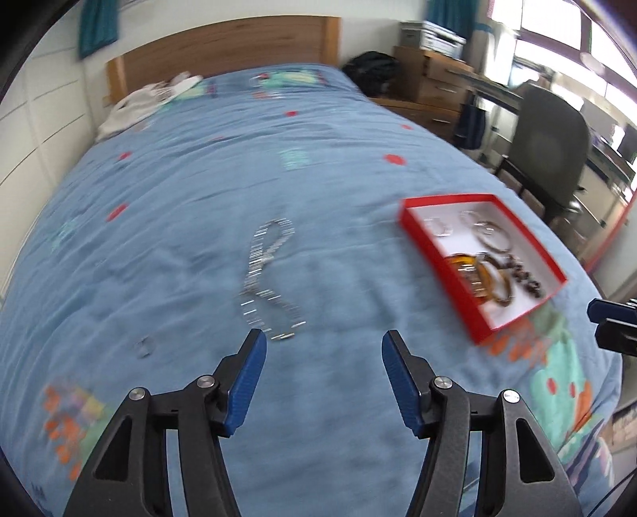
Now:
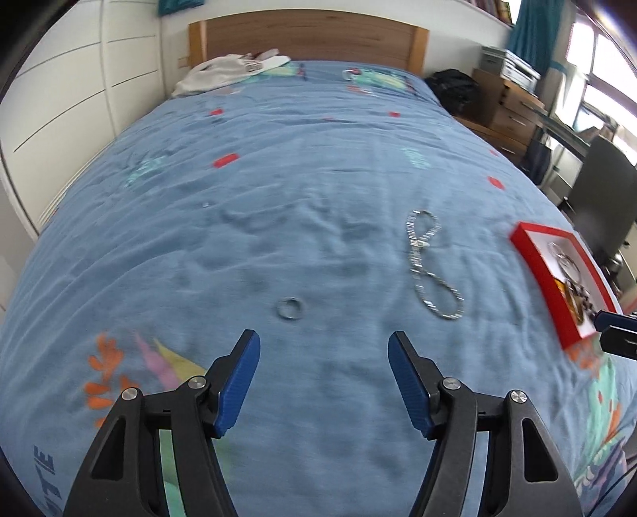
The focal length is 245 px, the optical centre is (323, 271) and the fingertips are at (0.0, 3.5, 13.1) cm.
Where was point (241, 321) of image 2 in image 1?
[114, 362]
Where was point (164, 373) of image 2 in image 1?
[83, 406]
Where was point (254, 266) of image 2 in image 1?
[119, 315]
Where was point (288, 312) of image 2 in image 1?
[142, 351]
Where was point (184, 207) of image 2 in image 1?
[85, 267]
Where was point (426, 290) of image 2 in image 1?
[257, 311]
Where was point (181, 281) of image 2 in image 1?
[81, 335]
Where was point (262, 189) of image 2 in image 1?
[136, 238]
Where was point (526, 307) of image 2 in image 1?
[404, 304]
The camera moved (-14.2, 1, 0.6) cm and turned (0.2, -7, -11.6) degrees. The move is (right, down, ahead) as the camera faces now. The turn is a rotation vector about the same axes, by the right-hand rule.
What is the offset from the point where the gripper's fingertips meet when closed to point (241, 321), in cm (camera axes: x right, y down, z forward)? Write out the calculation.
Match in image 1: (114, 362)
Lens distortion: too large to triangulate
Depth ~ 19.6 cm
Right of the camera ~ -7.0 cm
Down from the camera ~ 4.3 cm
From the fingertips = (right, down, depth) - fingertips = (-7.0, 4.3, 19.6) - (0.0, 3.5, 13.1) = (-7.0, 0.8, 6.5) cm
Between the fingers? no
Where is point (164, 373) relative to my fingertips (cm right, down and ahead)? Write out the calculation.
Match in image 1: (83, 406)
Lens distortion: too large to triangulate
Depth ~ 16.0 cm
Right of the camera ~ -13.3 cm
Down from the camera ~ 8.6 cm
From the fingertips = (right, down, depth) - fingertips = (-13.3, 8.6, 16.0) - (0.0, 3.5, 13.1) = (-13.3, 5.1, 2.9) cm
Between the fingers? no
